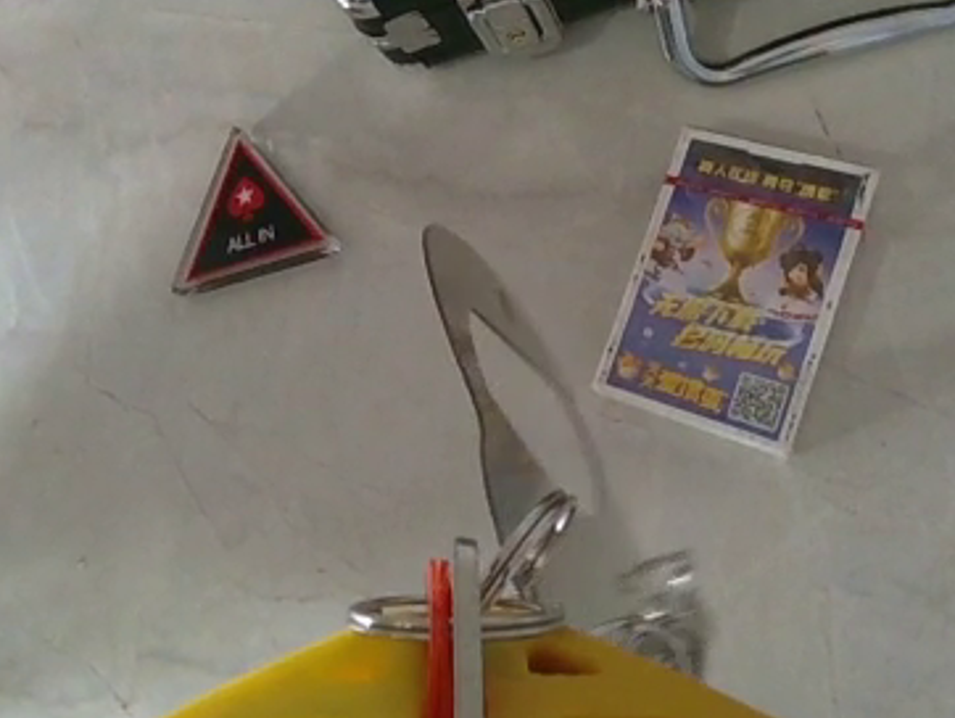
Q1. Let me know whether the small printed card exceeds 130 mm in width.
A1. No.

Q2. What would the small printed card measure tip to tip? In mm, please. A rough figure will do. Digits only.
A2. 87

Q3. What's the camera's distance to the small printed card? In mm, please. A rough figure will do. Digits only.
A3. 311

